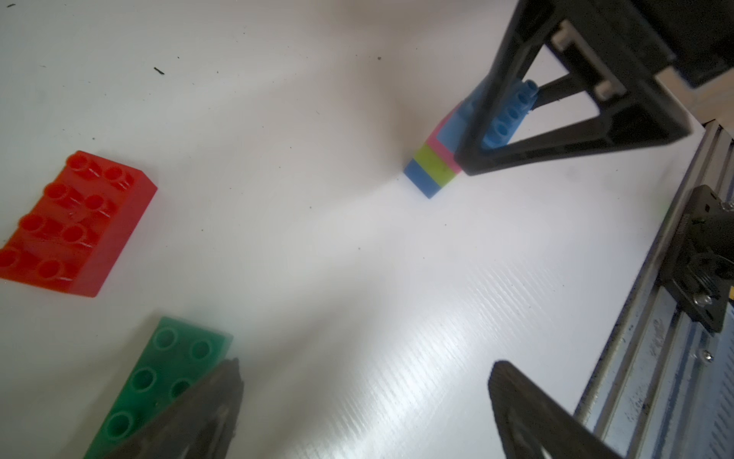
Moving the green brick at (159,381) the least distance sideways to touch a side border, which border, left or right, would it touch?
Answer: left
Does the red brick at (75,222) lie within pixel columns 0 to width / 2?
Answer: yes
